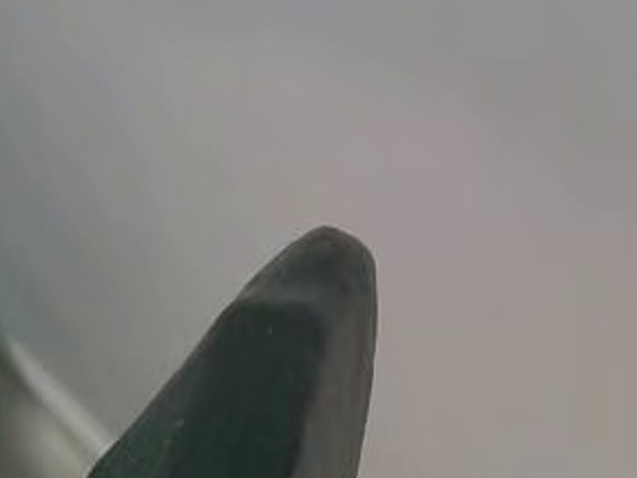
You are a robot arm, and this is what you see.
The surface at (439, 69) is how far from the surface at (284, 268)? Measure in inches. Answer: 5 in.
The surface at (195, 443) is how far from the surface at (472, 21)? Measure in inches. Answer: 6 in.
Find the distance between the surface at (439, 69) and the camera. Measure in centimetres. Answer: 21 cm.
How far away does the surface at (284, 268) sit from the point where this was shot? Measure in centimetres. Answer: 9 cm.
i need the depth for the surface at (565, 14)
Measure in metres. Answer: 0.17 m.
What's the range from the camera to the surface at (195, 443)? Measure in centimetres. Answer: 6 cm.
